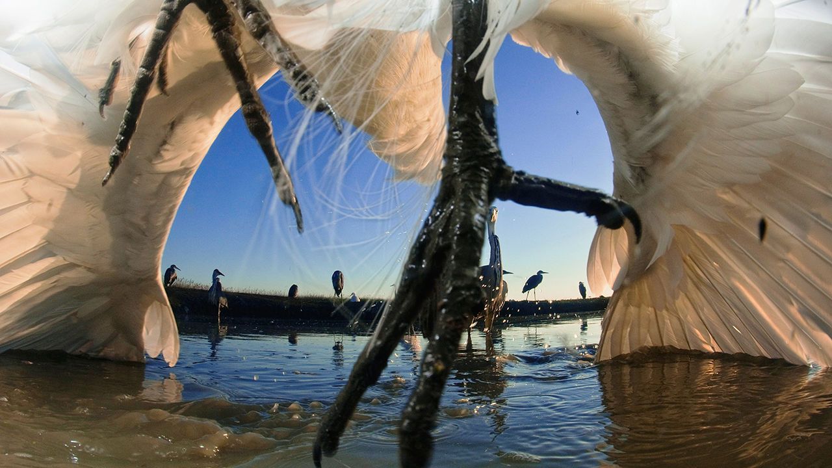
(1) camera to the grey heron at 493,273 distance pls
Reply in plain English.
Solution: The range from the camera to the grey heron at 493,273 is 490.5 cm.
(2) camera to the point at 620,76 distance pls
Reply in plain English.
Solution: The range from the camera to the point at 620,76 is 200.5 cm.
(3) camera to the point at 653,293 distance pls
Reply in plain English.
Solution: The range from the camera to the point at 653,293 is 245.3 cm.
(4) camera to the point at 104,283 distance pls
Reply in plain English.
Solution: The range from the camera to the point at 104,283 is 281.6 cm.
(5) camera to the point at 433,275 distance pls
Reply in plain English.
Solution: The range from the camera to the point at 433,275 is 164.3 cm.
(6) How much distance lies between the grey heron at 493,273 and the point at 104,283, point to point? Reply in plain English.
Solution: Between the grey heron at 493,273 and the point at 104,283, the distance is 273.1 cm.
